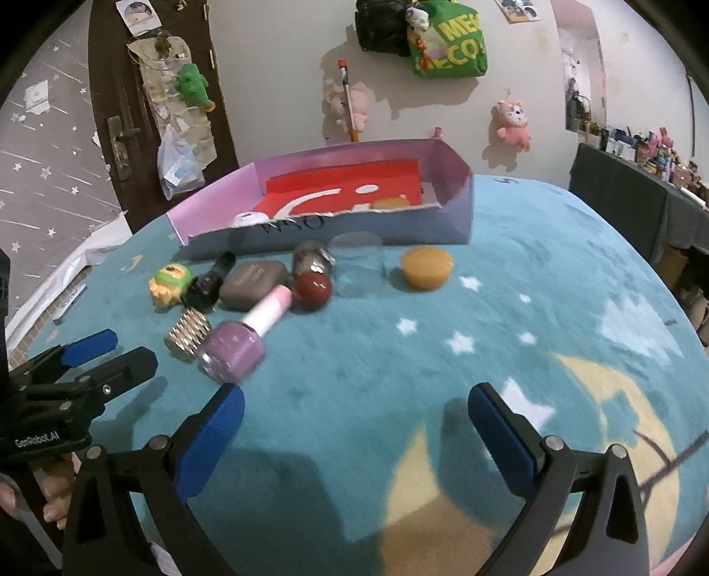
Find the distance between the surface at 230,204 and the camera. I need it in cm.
About 35.5 cm from the camera.
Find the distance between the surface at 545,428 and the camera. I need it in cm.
About 9.6 cm from the camera.
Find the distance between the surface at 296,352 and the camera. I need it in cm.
About 15.8 cm from the camera.
